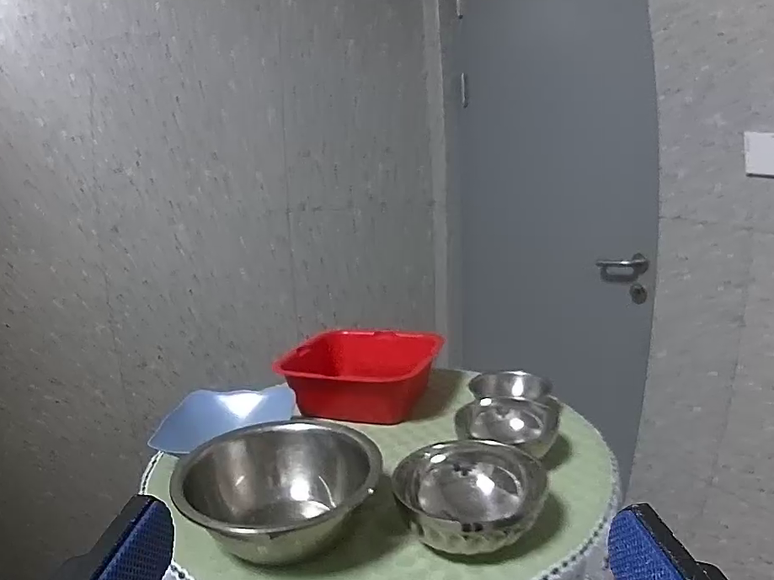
Point to a large steel bowl. Write skip for anything that's not in the picture.
Answer:
(x=276, y=492)
Find the round table. Give the pixel, then the depth in millimeters. Write skip for anything that's not in the picture.
Answer:
(x=354, y=574), 551 mm
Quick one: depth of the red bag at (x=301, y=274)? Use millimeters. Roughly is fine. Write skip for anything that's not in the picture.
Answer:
skip
